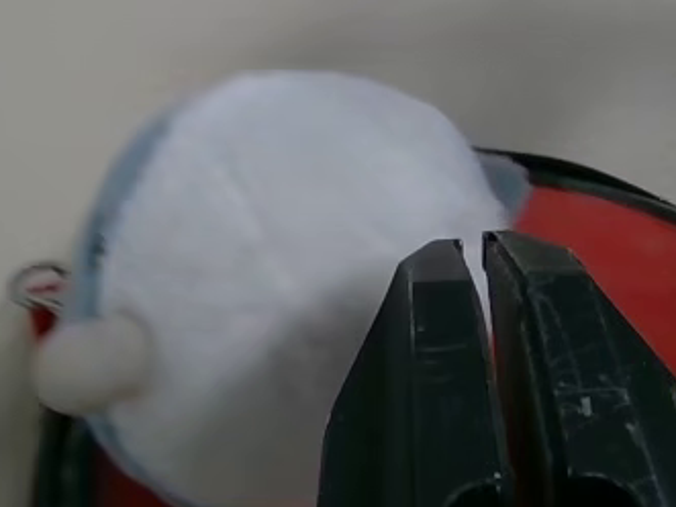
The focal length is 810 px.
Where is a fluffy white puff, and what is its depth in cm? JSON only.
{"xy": [282, 197], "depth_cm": 12.1}
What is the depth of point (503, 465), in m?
0.060
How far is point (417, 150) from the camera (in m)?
0.135
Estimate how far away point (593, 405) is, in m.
0.065
